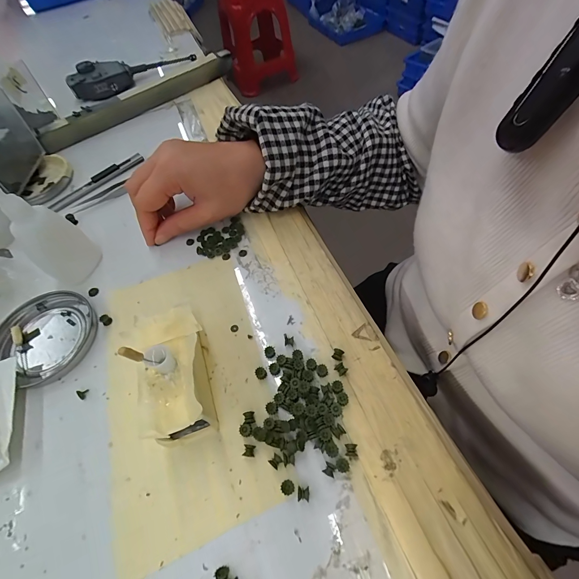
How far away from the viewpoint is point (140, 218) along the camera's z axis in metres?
0.268

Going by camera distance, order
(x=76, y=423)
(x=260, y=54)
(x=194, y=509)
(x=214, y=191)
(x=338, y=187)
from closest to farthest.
(x=194, y=509) < (x=76, y=423) < (x=214, y=191) < (x=338, y=187) < (x=260, y=54)

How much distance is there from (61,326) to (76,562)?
6.33 inches

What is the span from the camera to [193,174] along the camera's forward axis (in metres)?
0.246

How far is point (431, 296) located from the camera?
242 millimetres

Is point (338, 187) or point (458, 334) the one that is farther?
point (338, 187)

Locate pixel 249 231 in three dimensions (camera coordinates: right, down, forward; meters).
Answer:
(-0.037, -0.054, 0.295)

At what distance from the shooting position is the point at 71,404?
8.75 inches

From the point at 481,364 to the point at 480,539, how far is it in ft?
0.313

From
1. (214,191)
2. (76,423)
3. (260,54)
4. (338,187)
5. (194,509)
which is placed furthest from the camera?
(260,54)

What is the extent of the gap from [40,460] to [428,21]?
2.572m

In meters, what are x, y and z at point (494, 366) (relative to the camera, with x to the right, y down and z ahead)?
(0.128, 0.048, 0.197)

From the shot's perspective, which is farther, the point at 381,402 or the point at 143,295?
the point at 143,295

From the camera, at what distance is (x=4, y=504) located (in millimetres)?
193

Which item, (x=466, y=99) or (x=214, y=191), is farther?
(x=214, y=191)

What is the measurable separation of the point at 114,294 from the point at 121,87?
373 mm

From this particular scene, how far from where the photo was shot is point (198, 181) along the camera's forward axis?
9.88 inches

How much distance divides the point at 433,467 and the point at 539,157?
0.579ft

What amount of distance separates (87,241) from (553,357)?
0.345 meters

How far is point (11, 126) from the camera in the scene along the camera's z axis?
35.9 centimetres

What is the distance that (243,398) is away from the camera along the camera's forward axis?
215mm

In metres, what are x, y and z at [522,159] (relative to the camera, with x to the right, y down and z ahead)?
(0.122, -0.068, 0.166)

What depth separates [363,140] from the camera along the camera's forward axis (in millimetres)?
313
